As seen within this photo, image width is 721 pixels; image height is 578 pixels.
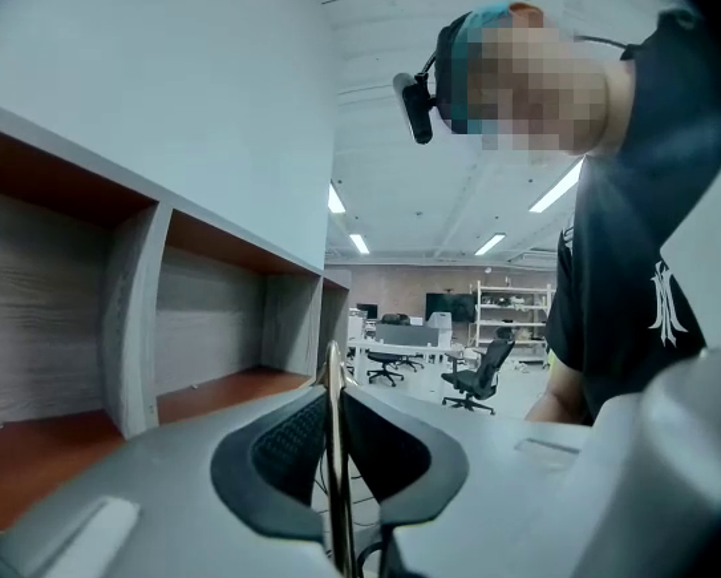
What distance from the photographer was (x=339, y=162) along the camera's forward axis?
7.184ft

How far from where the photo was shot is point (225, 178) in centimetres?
28.7

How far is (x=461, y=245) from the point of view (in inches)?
179.92

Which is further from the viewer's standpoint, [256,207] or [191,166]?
[256,207]

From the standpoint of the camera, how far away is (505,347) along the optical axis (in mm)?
1950

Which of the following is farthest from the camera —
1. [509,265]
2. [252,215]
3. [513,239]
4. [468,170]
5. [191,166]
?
[509,265]

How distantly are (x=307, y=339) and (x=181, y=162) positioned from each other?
14.89 inches

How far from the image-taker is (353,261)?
507.3 cm

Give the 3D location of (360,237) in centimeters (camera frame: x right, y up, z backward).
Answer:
(1.0, 104.8, -399.1)

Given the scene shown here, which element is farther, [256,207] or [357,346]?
[357,346]

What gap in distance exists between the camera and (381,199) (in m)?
3.033

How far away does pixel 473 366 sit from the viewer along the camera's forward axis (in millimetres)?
3788

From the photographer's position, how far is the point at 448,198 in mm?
2857

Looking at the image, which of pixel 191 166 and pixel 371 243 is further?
pixel 371 243

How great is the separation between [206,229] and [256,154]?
329mm

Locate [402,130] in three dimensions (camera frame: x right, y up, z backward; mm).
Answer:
(458, 1554, -1689)

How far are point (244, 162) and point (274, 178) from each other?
10.7 centimetres

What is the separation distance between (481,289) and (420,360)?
2380 millimetres

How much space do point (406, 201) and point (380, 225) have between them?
99.7 centimetres

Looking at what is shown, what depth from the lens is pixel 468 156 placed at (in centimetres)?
193.2

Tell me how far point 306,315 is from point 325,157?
2.424 ft

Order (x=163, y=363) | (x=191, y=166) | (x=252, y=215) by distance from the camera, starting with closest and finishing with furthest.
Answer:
(x=163, y=363), (x=191, y=166), (x=252, y=215)

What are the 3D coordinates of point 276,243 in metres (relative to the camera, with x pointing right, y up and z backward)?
(-0.207, 0.114, -0.466)
